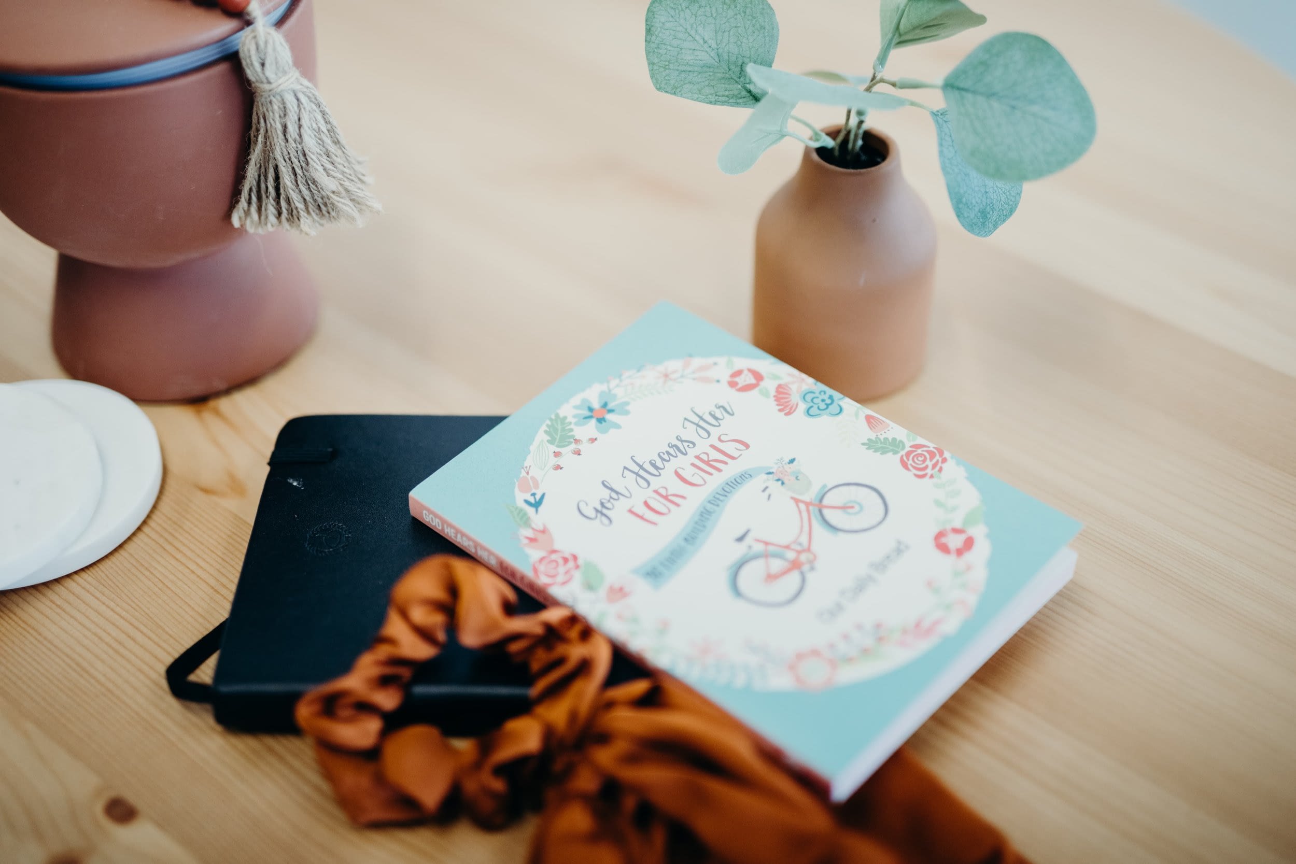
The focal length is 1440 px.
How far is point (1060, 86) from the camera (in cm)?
40.2
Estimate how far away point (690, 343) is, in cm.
50.1
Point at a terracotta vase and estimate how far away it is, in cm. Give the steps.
Position in the image: (845, 275)
Opposite edges: (832, 130), (850, 397)
Span in the image = √((850 − 832)² + (397 − 130)²) = 268 px
Actual span ≈ 9.0 cm
Depth = focal length × actual span ÷ span in the image = 1440 × 9.0 ÷ 268 = 48.4 cm
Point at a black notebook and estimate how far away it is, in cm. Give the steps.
Position in the image: (346, 578)
Opposite edges: (292, 730), (374, 415)
Span in the image = √((374 − 292)² + (730 − 415)²) = 325 px
Actual span ≈ 10.0 cm
Depth = focal length × actual span ÷ span in the image = 1440 × 10.0 ÷ 325 = 44.3 cm
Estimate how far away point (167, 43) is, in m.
0.423
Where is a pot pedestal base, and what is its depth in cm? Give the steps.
Position in the image: (183, 319)
Opposite edges: (53, 340), (318, 301)
Span in the image = √((318 − 53)² + (340 − 301)²) = 268 px
Actual span ≈ 9.6 cm
Depth = focal length × actual span ÷ span in the image = 1440 × 9.6 ÷ 268 = 51.6 cm
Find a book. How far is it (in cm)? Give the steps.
Position in the image: (757, 536)
Opposite edges: (482, 438), (1016, 629)
Span in the image = √((1016 − 482)² + (629 − 438)²) = 567 px
Actual span ≈ 17.3 cm
Depth = focal length × actual span ÷ span in the image = 1440 × 17.3 ÷ 567 = 43.9 cm
